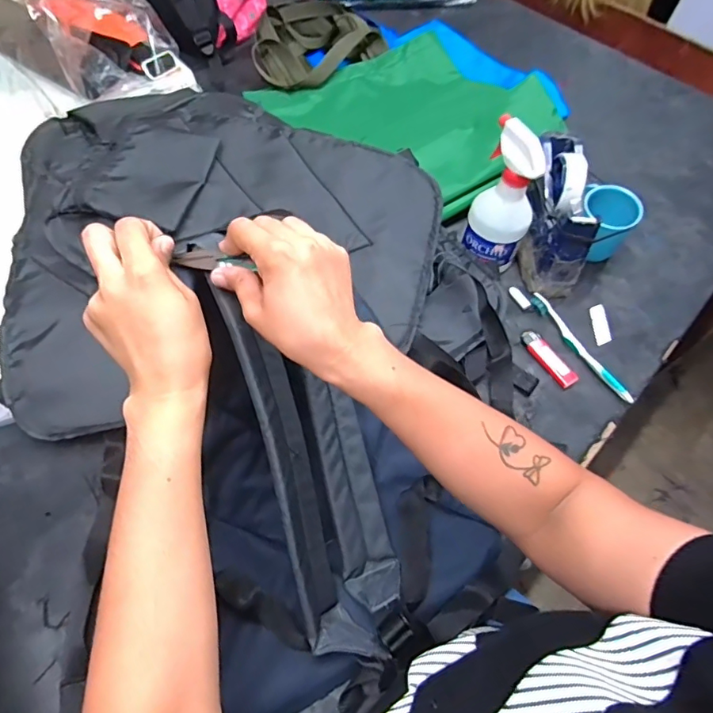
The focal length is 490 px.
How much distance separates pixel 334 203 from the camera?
2.015 feet

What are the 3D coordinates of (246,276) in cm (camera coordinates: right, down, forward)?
(-7.7, -5.7, 34.3)

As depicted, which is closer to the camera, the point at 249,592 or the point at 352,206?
the point at 249,592

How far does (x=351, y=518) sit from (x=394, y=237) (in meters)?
0.343

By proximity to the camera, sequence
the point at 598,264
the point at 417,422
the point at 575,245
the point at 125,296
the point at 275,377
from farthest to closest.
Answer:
the point at 598,264 > the point at 575,245 > the point at 275,377 > the point at 417,422 > the point at 125,296

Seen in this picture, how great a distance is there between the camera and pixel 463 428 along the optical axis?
33.9 centimetres

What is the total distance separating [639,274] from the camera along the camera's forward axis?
70.2 centimetres

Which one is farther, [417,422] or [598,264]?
[598,264]

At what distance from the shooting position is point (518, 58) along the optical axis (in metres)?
1.012

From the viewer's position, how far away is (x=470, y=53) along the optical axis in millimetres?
930

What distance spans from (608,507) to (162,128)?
640 millimetres

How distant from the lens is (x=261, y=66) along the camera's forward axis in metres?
0.825

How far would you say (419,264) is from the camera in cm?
59.4

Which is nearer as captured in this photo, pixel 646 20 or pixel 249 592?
pixel 249 592

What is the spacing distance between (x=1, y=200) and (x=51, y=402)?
13.92 inches

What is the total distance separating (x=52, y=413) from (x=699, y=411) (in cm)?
171.5

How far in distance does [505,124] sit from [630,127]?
0.476 meters

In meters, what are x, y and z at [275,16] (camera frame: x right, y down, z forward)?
(-0.143, -0.598, 0.855)

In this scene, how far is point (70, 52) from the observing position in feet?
2.200

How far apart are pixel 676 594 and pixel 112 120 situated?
2.460 feet

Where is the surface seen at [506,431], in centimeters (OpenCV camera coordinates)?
(10.8, 5.4, 34.9)

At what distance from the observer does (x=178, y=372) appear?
313 millimetres

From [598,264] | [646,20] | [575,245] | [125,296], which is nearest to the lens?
[125,296]
